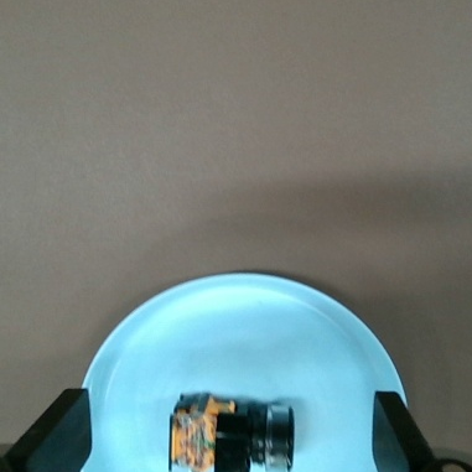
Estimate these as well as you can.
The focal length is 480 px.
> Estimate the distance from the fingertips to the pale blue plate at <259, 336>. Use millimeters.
112 mm.
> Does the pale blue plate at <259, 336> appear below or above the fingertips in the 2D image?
Above.
